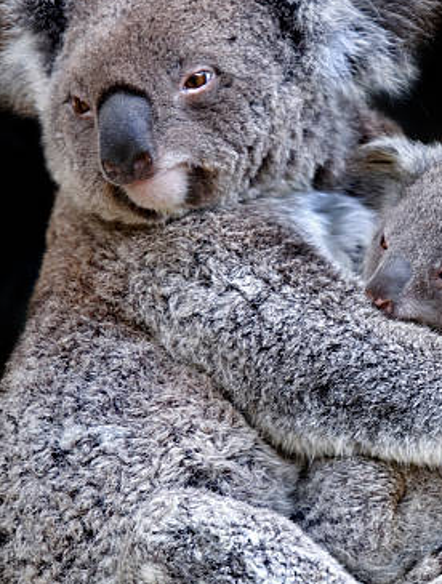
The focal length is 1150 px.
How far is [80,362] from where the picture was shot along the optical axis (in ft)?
9.87

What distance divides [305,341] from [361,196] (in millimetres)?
629

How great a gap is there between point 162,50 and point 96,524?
1.17m

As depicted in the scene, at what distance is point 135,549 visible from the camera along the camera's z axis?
2629 millimetres

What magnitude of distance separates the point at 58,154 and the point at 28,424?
0.73 m

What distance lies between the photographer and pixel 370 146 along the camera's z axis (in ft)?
10.5

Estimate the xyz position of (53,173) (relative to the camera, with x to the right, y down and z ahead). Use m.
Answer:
(-0.46, -0.32, 3.19)

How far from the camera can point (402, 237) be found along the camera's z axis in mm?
2943

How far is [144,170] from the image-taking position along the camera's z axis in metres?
2.79

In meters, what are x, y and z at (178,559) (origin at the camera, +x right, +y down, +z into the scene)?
(-0.10, 0.60, 2.55)

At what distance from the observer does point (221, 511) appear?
2.63 m

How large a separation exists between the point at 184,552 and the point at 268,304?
67 centimetres

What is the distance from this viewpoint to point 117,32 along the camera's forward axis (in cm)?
292

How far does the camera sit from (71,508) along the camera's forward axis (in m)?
2.82

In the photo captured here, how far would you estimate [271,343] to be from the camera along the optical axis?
2852 mm

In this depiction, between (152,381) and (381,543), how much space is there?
2.34ft

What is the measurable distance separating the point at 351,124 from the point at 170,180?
0.67 meters

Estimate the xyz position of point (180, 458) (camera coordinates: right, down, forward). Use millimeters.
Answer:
(-100, 408, 2809)
